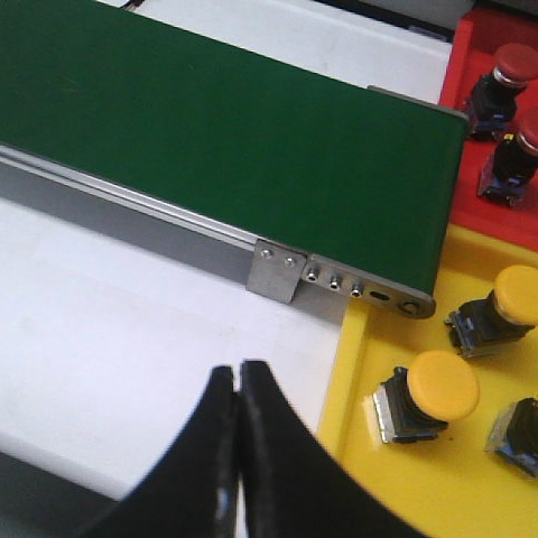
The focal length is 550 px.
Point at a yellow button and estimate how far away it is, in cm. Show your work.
Position in the image: (443, 383)
Opposite edges: (408, 386), (478, 386)
Span in pixels = 478 - 408 = 70 px
Physical span ≈ 3.6 cm
Depth = focal length · physical span / span in pixels = 550 · 3.6 / 70 = 28.3 cm
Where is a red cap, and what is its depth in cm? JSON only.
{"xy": [520, 62], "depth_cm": 42.2}
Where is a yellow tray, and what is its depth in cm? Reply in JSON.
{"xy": [453, 488], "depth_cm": 34.1}
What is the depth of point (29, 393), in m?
0.349
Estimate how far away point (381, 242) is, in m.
0.342
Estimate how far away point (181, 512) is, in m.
0.066
